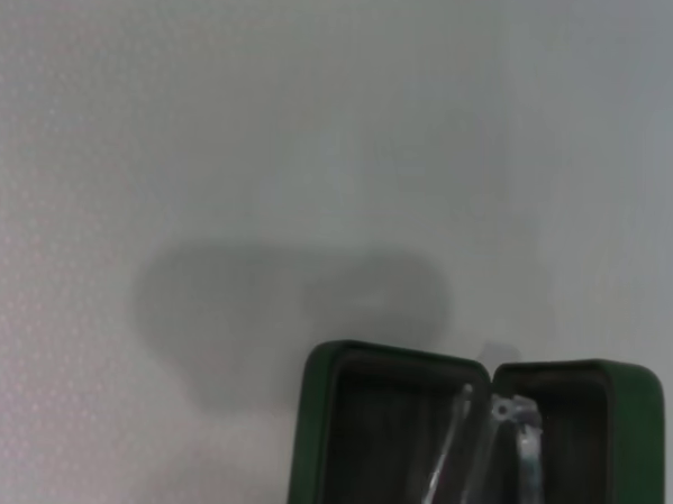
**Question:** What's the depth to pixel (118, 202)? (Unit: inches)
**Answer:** Pixel (118, 202) appears at a camera distance of 7.9 in.

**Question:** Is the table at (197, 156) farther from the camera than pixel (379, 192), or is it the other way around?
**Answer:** Out of the table at (197, 156) and pixel (379, 192), the one further from the camera is pixel (379, 192).

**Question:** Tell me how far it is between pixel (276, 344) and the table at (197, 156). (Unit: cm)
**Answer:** The 3D distance between pixel (276, 344) and the table at (197, 156) comes to 6.6 cm.

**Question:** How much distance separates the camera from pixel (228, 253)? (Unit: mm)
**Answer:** The distance from the camera to pixel (228, 253) is 218 mm.

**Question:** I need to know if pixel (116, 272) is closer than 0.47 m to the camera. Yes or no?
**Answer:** Yes.

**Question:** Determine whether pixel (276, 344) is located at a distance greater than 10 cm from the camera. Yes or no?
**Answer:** Yes.

